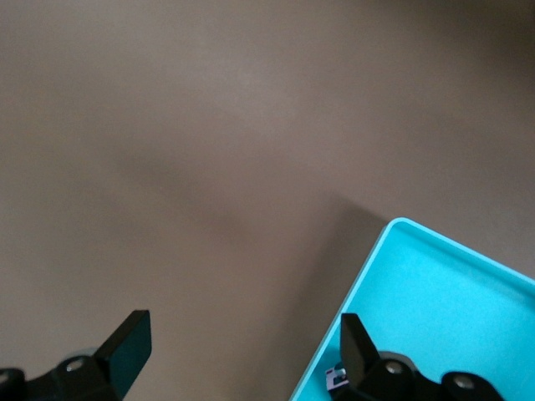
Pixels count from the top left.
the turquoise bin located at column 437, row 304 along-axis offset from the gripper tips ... 21.5 centimetres.
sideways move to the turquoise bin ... Right 21.7 centimetres.
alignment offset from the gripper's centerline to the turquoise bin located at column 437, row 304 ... Right 21.7 centimetres, then down 9.1 centimetres.
